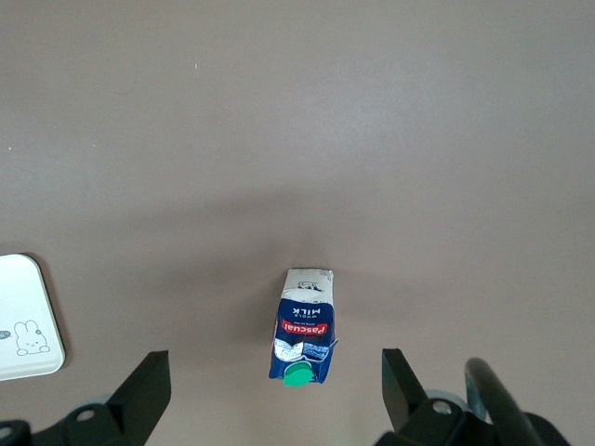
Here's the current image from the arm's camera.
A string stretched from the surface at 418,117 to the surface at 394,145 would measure 54mm.
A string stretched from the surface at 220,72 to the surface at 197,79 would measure 37mm.
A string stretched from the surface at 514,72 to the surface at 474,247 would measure 270mm.
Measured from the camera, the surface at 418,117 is 544mm away.
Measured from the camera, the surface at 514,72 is 529mm away.
